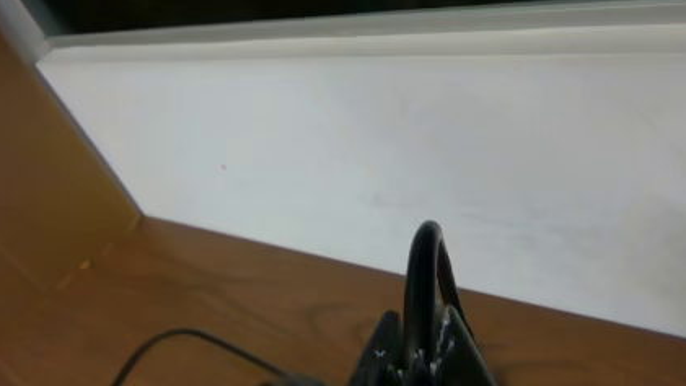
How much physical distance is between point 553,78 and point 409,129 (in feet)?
0.57

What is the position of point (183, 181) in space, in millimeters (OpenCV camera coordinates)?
(-272, -21, 951)

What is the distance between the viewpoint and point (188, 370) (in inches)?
30.76

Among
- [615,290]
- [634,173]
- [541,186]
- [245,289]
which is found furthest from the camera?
[245,289]

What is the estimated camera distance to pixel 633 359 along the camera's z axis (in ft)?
1.84

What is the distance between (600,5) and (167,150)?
707 mm

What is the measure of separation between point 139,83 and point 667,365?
785 millimetres

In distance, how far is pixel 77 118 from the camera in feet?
3.31

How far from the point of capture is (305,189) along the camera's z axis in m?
0.76

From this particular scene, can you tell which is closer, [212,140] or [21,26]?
[212,140]

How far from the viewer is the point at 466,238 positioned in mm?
642

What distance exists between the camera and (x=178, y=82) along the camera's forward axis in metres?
0.75

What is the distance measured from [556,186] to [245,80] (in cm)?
39.2

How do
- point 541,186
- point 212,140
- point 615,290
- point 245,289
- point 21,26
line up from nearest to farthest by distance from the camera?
1. point 541,186
2. point 615,290
3. point 212,140
4. point 245,289
5. point 21,26

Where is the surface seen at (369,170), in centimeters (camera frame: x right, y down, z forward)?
(3.4, -2.9, 65.6)

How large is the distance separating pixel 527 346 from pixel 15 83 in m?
0.91

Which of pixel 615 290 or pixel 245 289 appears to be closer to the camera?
pixel 615 290

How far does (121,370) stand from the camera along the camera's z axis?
0.83 meters

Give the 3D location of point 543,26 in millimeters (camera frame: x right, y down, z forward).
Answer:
(169, -140, 423)

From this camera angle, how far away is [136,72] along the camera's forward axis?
31.36 inches

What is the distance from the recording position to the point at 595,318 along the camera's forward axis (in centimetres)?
61.4

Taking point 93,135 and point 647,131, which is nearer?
point 647,131

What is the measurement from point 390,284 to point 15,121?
689mm
